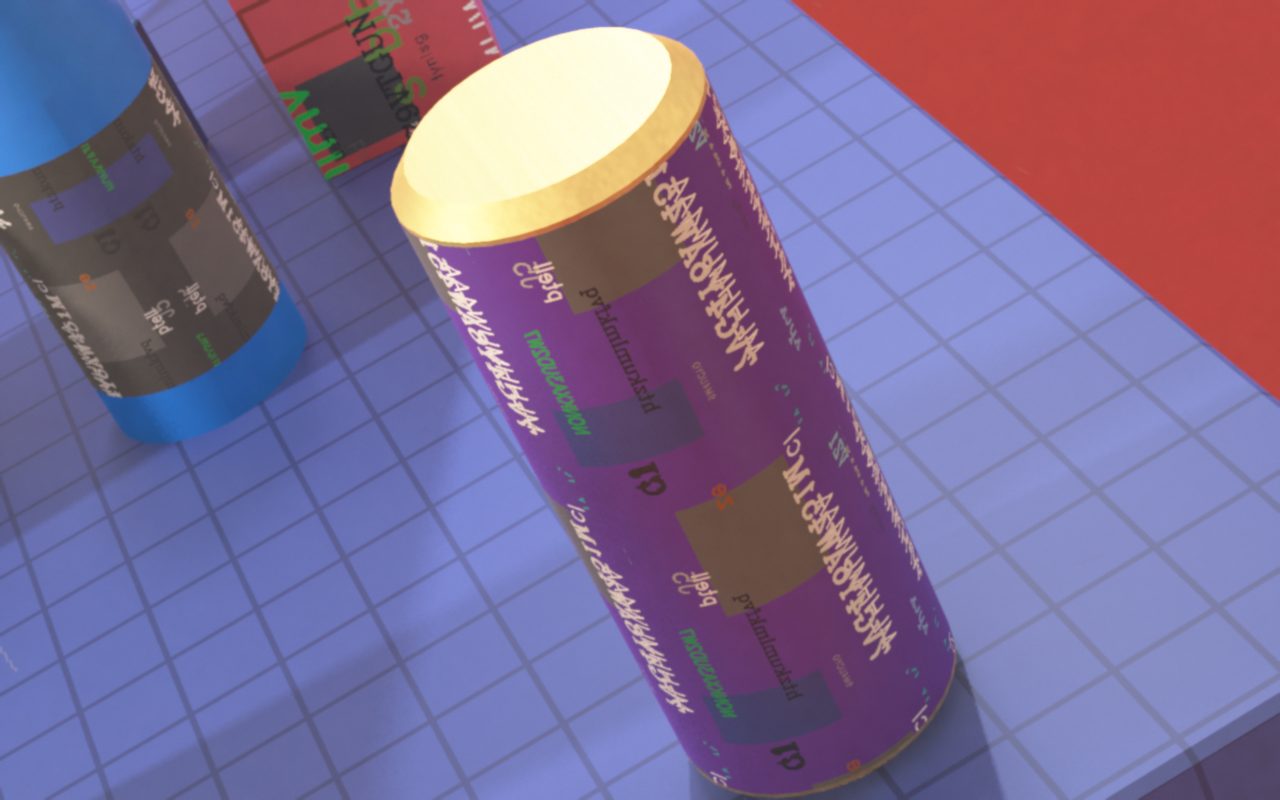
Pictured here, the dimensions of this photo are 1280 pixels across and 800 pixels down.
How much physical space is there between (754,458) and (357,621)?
0.160 meters

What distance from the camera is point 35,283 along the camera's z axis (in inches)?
25.04

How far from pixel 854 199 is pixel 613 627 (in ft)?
0.440

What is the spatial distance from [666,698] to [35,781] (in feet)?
0.539

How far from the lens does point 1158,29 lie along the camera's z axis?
209.8 cm

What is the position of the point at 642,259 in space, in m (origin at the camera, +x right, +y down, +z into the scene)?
(0.000, -0.021, 0.415)

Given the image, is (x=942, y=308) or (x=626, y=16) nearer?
(x=942, y=308)

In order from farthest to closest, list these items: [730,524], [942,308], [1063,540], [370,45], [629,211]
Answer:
1. [370,45]
2. [942,308]
3. [1063,540]
4. [730,524]
5. [629,211]

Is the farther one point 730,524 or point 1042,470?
point 1042,470

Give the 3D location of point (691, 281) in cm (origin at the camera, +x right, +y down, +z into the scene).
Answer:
(0.8, -1.8, 42.1)

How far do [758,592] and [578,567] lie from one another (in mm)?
113

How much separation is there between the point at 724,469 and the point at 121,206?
0.230 meters

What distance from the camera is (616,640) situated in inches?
21.18

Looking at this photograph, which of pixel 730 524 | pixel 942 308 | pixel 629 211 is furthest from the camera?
pixel 942 308

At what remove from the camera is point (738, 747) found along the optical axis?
0.476m

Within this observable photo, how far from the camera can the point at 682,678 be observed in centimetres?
46.9

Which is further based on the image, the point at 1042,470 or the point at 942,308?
the point at 942,308

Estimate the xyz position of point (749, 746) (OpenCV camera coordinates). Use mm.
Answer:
(19, 60, 474)

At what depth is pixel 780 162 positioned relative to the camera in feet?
2.130

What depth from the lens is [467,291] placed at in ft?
1.385

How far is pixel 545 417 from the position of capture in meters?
0.435

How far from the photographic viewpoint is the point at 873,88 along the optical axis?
65.9 cm

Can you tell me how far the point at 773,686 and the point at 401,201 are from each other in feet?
0.346
